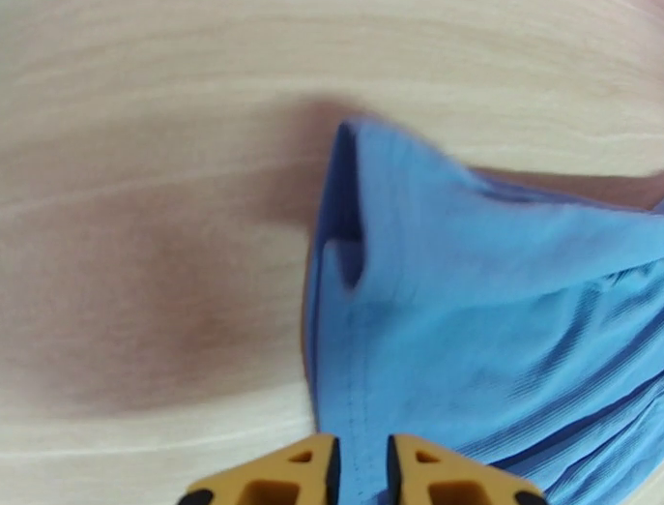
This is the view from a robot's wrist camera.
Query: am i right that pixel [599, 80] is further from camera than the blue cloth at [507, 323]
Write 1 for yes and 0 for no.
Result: 1
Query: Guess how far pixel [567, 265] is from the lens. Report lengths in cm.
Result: 14.0 centimetres
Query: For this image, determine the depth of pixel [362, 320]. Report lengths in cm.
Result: 13.7 centimetres
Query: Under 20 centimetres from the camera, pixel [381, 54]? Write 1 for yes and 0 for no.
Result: 1
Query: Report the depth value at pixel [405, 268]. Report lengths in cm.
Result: 13.1 centimetres
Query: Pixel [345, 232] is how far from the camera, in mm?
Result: 137 millimetres
